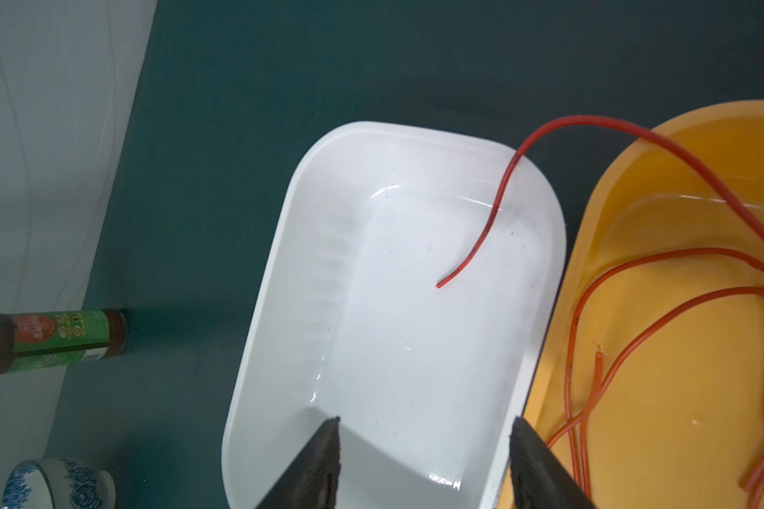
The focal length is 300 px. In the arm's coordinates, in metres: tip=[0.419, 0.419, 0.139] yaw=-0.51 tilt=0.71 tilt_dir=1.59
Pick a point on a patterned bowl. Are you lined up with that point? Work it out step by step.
Patterned bowl: pixel (63, 504)
Spot straight below the gripper: (489, 367)
Gap right in the image ≈ -0.396 m
Gap up in the image ≈ -0.137 m
Image right, in the arm's axes = (cos(yaw), sin(yaw)) = (cos(-0.51), sin(-0.51)) = (0.873, -0.488)
Image up, in the arm's axes = (-sin(yaw), cos(yaw)) = (0.488, 0.873)
Move = gap right · image right + gap up · image up = -0.396 · (0.873, -0.488) + (-0.137) · (0.488, 0.873) = (-0.413, 0.074) m
New position = tip + move = (0.419, 0.419) + (-0.413, 0.074) = (0.006, 0.493) m
Distance to move = √((-0.413)² + 0.074²) = 0.420 m
Lined up (within 0.02 m)? 0.420 ≥ 0.02, so no
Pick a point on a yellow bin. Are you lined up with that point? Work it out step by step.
Yellow bin: pixel (676, 420)
Spot straight below the gripper: (489, 367)
Gap right in the image ≈ 0.097 m
Gap up in the image ≈ -0.019 m
Image right, in the arm's axes = (cos(yaw), sin(yaw)) = (cos(-0.51), sin(-0.51)) = (0.873, -0.488)
Image up, in the arm's axes = (-sin(yaw), cos(yaw)) = (0.488, 0.873)
Move = gap right · image right + gap up · image up = 0.097 · (0.873, -0.488) + (-0.019) · (0.488, 0.873) = (0.075, -0.064) m
New position = tip + move = (0.419, 0.419) + (0.075, -0.064) = (0.494, 0.355) m
Distance to move = √(0.075² + (-0.064)²) = 0.099 m
Lined up (within 0.02 m)? 0.099 ≥ 0.02, so no
